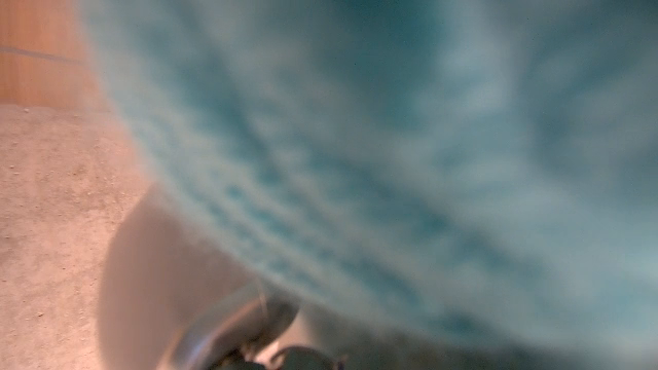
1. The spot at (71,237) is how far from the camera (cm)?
67.2 centimetres.
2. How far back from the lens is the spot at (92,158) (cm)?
74.7 centimetres.
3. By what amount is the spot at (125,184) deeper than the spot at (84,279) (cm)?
12.4 centimetres.
